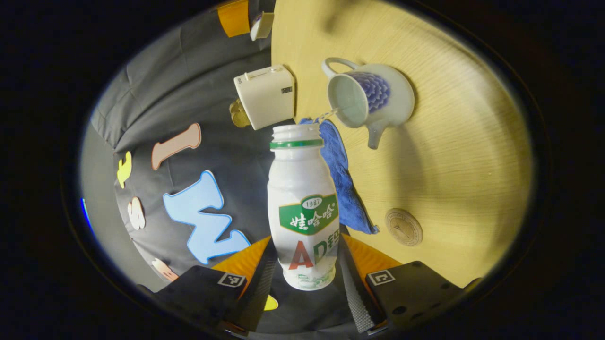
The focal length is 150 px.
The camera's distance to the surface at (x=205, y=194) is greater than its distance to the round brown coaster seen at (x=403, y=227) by 20.4 cm.
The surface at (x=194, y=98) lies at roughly 46.0 cm from the camera.
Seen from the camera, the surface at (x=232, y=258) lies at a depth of 8.5 cm.
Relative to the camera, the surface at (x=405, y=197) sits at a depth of 20.8 cm.
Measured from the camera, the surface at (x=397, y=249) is 26.3 cm away.
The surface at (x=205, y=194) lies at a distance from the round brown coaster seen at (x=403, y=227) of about 56.9 cm.
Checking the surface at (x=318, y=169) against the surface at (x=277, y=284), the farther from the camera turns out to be the surface at (x=277, y=284).
